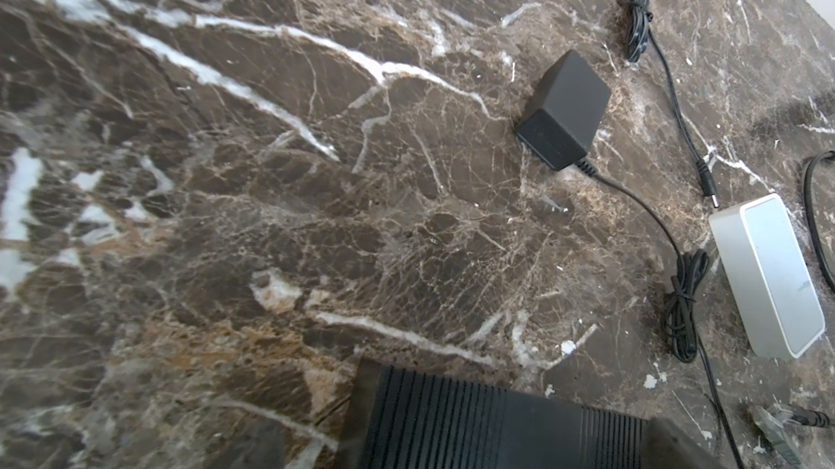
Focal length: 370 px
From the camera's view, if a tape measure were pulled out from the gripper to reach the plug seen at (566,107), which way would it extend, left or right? right
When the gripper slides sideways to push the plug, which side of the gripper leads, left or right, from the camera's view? right
